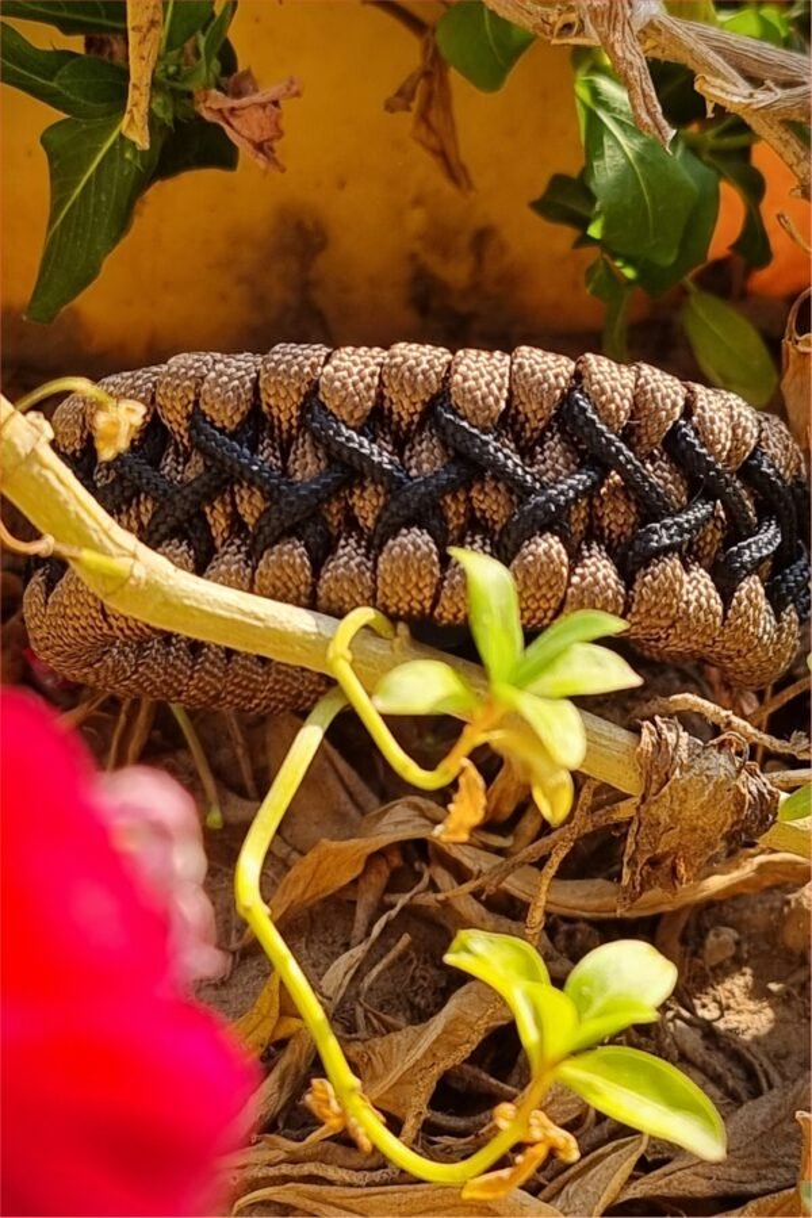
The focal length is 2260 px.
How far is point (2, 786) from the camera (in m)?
0.175
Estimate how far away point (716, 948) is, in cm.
30.1
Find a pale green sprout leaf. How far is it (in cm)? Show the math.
Position in the image: (647, 1098)
Edge pixels: (571, 1057), (726, 1138)
Size in pixels = √((726 − 571)² + (1138 − 1057)²) = 175 px
Actual size ≈ 1.7 cm
Depth = focal length × actual size ÷ size in pixels = 2260 × 1.7 ÷ 175 = 22.0 cm
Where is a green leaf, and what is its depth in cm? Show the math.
Position in the image: (87, 203)
Edge pixels: (49, 320), (117, 117)
Size in pixels = √((117 − 49)² + (320 − 117)²) = 214 px
Actual size ≈ 3.0 cm
Depth = focal length × actual size ÷ size in pixels = 2260 × 3.0 ÷ 214 = 31.7 cm
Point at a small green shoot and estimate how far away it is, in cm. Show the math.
Position in the image: (512, 689)
Edge pixels: (357, 708), (634, 673)
Size in pixels = √((634 − 357)² + (708 − 673)²) = 279 px
Actual size ≈ 2.6 cm
Depth = focal length × actual size ÷ size in pixels = 2260 × 2.6 ÷ 279 = 21.1 cm
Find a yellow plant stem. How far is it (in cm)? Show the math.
Position in the image: (307, 994)
Edge pixels: (267, 795), (437, 1180)
Size in pixels = √((437 − 267)² + (1180 − 795)²) = 421 px
Actual size ≈ 4.1 cm
Depth = focal length × actual size ÷ size in pixels = 2260 × 4.1 ÷ 421 = 22.0 cm
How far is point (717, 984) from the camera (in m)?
0.300
